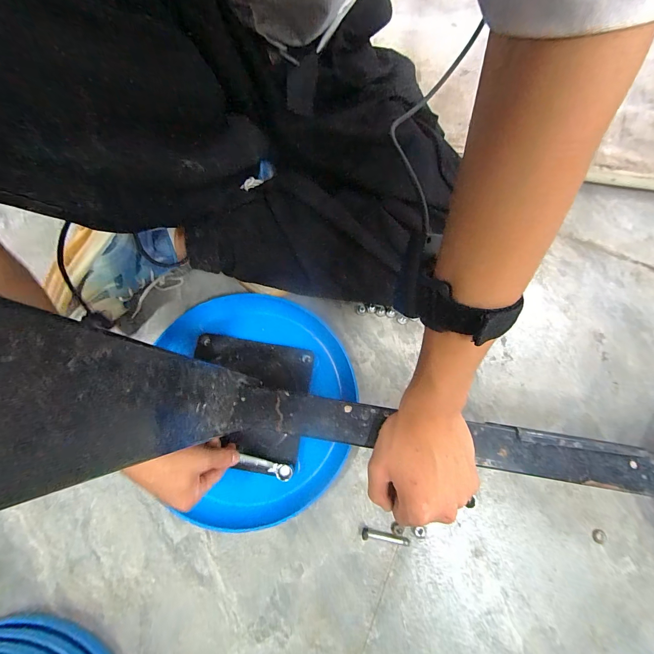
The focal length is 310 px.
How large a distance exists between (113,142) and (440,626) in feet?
2.066

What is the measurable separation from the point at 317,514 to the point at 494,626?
0.245 meters

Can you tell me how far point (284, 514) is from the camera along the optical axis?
38.0 centimetres

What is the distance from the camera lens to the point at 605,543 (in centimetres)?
39.7

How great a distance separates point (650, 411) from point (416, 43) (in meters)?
0.728

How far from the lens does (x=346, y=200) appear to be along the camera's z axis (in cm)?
36.8

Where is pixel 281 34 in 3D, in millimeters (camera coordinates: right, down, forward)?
(-47, -298, 320)

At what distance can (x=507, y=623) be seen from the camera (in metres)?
0.378

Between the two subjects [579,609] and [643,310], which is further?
[643,310]

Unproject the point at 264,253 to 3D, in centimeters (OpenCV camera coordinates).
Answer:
(-7.9, -9.3, 39.6)

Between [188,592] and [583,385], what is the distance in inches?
23.17

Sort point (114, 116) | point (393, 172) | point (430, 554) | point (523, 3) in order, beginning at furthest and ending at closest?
point (430, 554)
point (393, 172)
point (114, 116)
point (523, 3)

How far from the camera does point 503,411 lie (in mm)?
436

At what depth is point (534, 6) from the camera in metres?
0.124

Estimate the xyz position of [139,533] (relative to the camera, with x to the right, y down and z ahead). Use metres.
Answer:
(-0.238, 0.262, 0.398)

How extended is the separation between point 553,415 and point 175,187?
555 millimetres

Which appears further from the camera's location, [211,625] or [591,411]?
[591,411]

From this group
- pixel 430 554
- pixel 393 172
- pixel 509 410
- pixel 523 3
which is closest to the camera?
pixel 523 3

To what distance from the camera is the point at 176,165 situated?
0.328 metres

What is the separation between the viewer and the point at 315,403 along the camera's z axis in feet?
1.011

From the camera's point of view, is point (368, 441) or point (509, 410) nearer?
point (368, 441)

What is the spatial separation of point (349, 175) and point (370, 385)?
272mm

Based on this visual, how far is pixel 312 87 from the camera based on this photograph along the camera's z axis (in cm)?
33.2
